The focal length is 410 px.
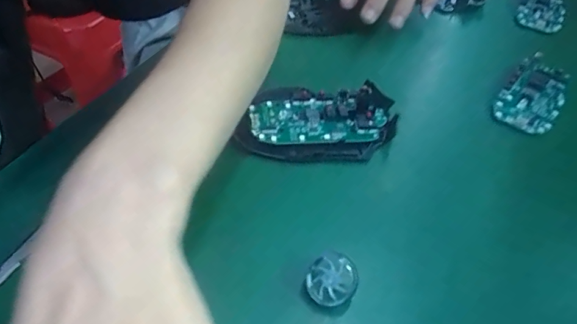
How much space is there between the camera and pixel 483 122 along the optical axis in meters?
0.34

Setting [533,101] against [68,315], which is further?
[533,101]

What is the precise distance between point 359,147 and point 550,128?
15.6 centimetres

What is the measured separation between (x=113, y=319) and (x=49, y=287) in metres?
0.03

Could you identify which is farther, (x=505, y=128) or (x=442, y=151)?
(x=442, y=151)

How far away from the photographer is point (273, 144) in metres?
0.27

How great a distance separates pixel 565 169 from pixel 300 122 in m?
0.28

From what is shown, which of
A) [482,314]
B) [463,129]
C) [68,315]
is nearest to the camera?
[68,315]

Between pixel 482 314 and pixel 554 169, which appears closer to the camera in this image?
pixel 554 169

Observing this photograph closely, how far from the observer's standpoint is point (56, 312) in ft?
0.42

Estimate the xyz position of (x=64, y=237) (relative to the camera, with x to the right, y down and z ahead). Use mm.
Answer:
(-77, 26, 141)

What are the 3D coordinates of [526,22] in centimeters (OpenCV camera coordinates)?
(24.2, -14.2, 41.7)

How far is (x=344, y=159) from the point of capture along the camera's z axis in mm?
281

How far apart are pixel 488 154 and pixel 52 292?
34.2 cm

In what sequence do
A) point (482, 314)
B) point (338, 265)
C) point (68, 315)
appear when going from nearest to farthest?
point (68, 315) → point (338, 265) → point (482, 314)

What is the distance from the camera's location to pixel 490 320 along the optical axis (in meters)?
0.50

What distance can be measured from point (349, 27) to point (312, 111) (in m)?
0.13

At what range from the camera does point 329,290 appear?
0.21m

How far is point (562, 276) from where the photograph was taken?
499mm

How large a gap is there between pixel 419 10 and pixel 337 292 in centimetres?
29.1

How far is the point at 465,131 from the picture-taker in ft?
1.21

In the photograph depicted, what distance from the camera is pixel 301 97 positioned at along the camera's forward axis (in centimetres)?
30.2

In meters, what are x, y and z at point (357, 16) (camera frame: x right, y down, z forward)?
(0.061, -0.130, 0.365)
